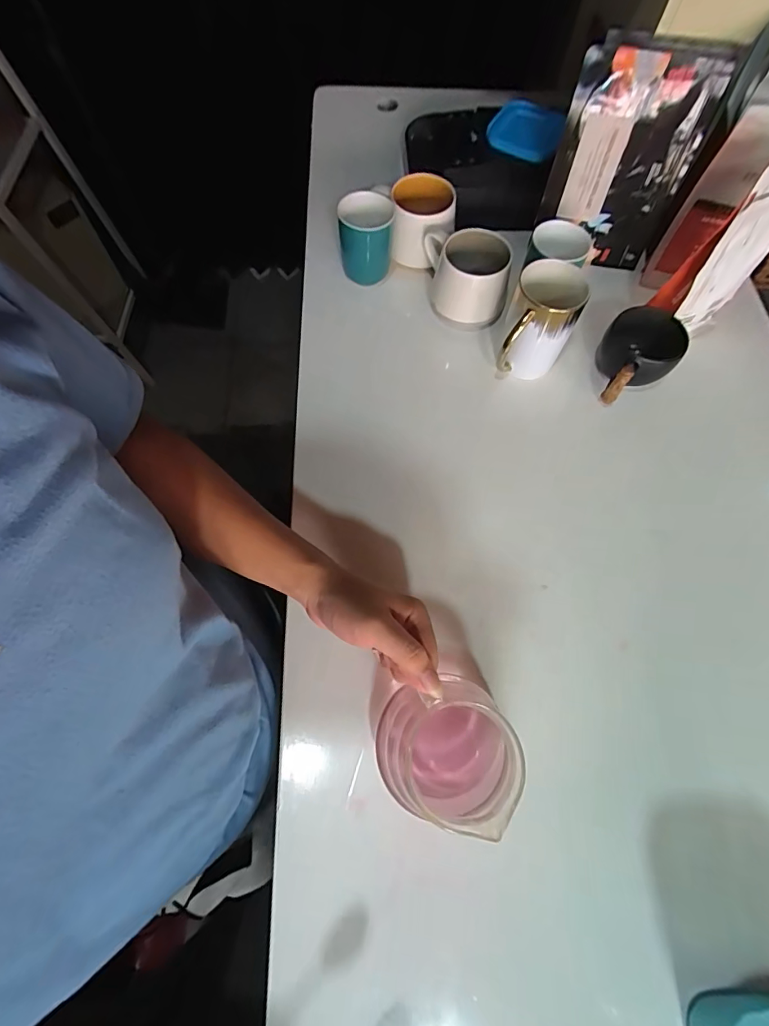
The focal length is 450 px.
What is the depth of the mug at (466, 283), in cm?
53.5
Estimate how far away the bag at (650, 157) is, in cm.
52.4
